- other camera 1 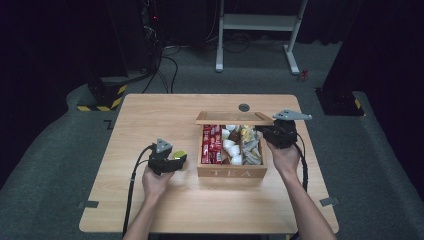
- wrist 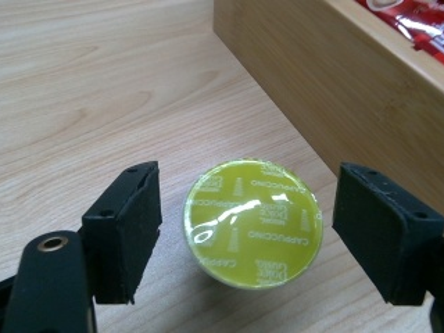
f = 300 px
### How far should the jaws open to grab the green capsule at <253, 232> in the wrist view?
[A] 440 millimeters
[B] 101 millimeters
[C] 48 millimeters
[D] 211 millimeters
C

